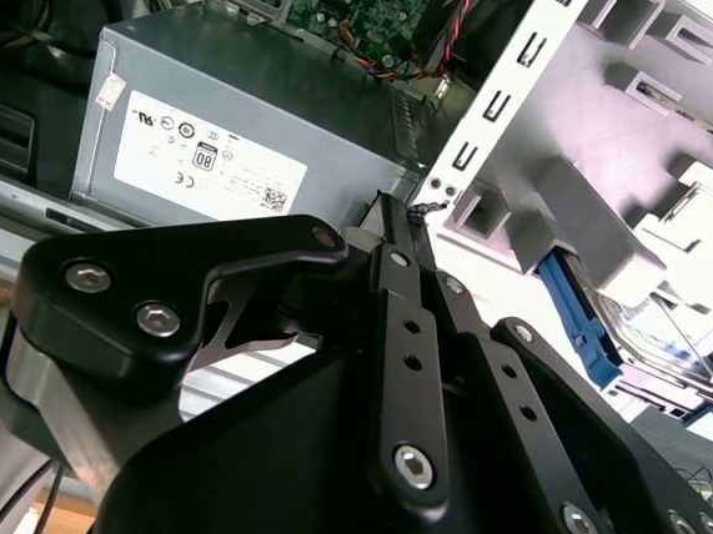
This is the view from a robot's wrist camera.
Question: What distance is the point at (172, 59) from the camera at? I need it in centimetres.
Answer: 19.1 centimeters

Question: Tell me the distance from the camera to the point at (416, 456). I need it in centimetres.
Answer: 6.5 centimeters

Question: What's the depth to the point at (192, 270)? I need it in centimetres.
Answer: 8.6 centimeters

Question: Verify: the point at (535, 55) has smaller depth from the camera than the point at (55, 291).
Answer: no

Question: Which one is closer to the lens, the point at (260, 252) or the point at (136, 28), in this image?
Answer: the point at (260, 252)

